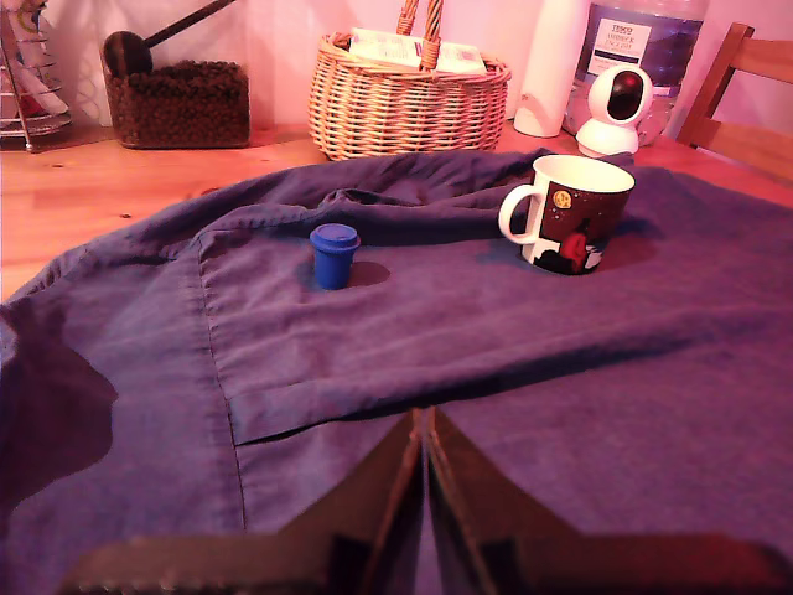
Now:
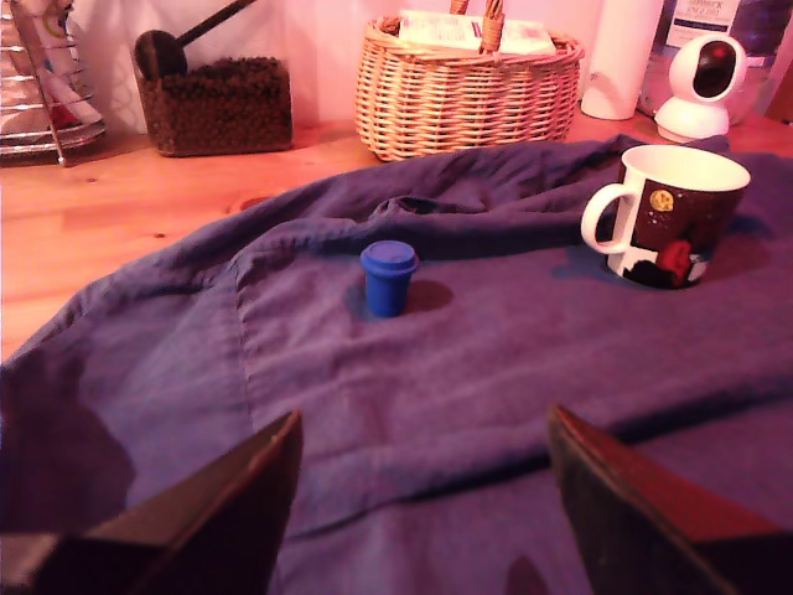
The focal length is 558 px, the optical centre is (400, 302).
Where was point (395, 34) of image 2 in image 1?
[346, 48]
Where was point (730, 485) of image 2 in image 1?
[596, 412]
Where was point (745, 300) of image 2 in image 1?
[629, 284]
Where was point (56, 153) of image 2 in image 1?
[24, 139]
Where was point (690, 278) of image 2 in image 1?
[587, 266]
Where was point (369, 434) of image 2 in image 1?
[314, 372]
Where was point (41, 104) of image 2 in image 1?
[12, 93]
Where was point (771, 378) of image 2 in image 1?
[637, 338]
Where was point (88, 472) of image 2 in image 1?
[75, 394]
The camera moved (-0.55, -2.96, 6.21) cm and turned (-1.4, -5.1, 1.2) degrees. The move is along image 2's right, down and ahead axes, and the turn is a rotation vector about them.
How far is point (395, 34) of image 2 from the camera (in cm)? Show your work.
Same point in image 1: (346, 48)
Lens distortion: small
Without the rotation = (346, 48) rotated by (1.4, 5.1, -1.2) degrees = (390, 33)
Disparity in x = 390 - 395 = -5 px, too small to triangulate
Depth: about 57.6 cm
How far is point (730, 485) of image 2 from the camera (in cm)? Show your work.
Same point in image 1: (596, 412)
Lens distortion: small
Without the rotation = (596, 412) rotated by (1.4, 5.1, -1.2) degrees = (655, 397)
Disparity in y = 397 - 485 = -88 px
Pixels from centre = 397 - 302 = 95 px
Depth = (focal length * move down - pixels from centre * move ahead) / disparity = (558 * (-2.96) - 95 * 6.21) / (-88) = (-1651.68 - 589.95) / (-88) = -2241.63 / (-88) = 25.5 cm
